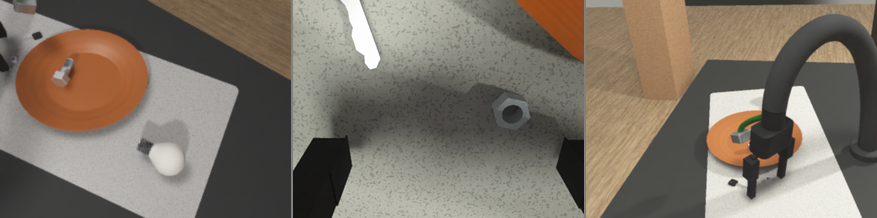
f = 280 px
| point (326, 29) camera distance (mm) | 107 |
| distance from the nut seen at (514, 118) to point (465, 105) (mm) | 21 |
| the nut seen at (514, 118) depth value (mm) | 118 |
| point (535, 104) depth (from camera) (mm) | 119 |
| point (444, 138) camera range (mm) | 127 |
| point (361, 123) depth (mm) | 124 |
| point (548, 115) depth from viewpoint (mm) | 121 |
